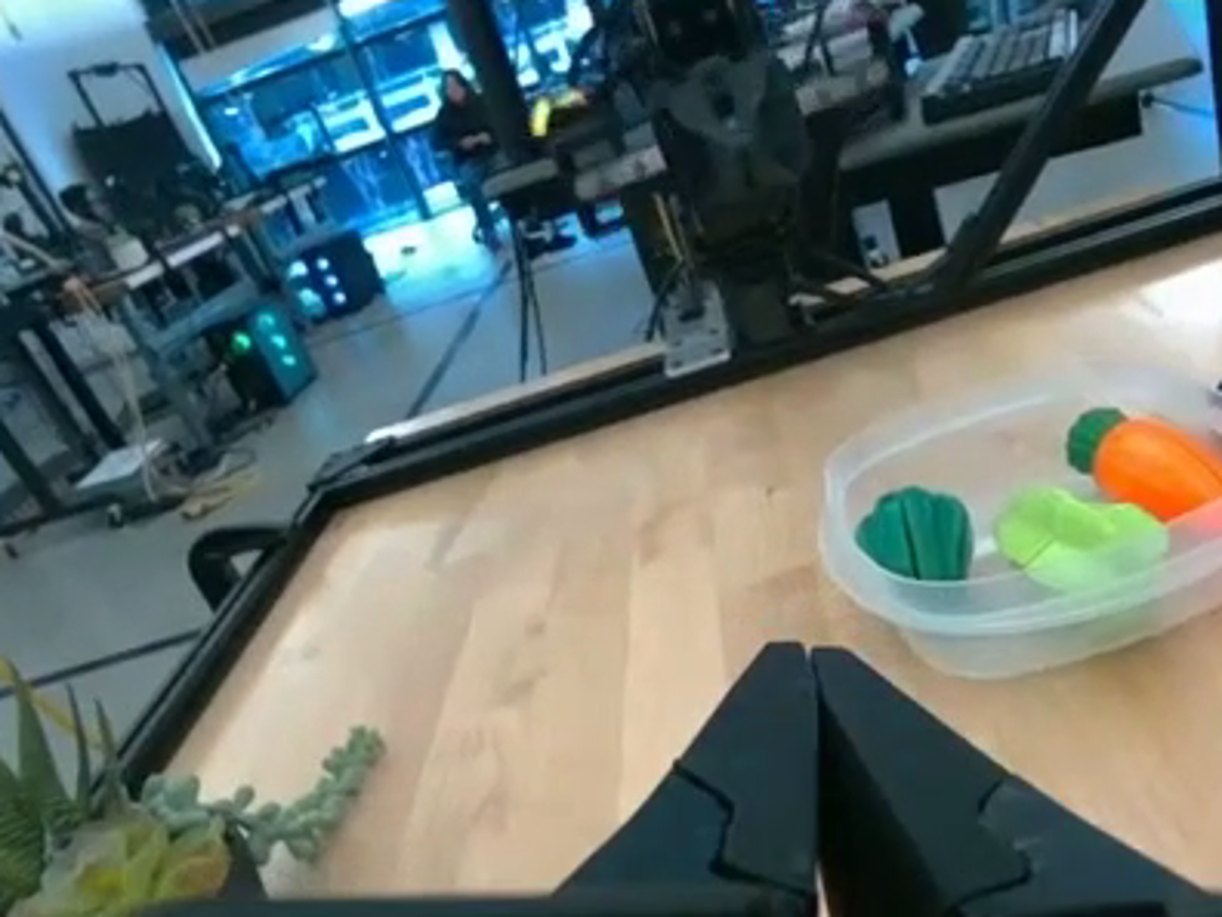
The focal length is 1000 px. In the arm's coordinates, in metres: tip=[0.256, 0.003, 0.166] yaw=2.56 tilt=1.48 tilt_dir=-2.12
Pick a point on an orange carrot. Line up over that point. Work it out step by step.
Orange carrot: pixel (1174, 467)
Going straight down, the gripper lands: below the image
Error right in the image ~ 0.131 m
Error up in the image ~ 0.273 m
Image right, in the arm's axes = (cos(yaw), sin(yaw)) = (cos(2.56), sin(2.56)) = (-0.836, 0.549)
Image up, in the arm's axes = (-sin(yaw), cos(yaw)) = (-0.549, -0.836)
Move = error right * image right + error up * image up = 0.131 * (-0.836, 0.549) + 0.273 * (-0.549, -0.836) = (-0.259, -0.156) m
New position = tip + move = (0.256, 0.003) + (-0.259, -0.156) = (-0.003, -0.153) m
Length of the move = sqrt((-0.259)**2 + (-0.156)**2) = 0.302 m
Lined up already (within 0.02 m)? 0.302 >= 0.02, so no
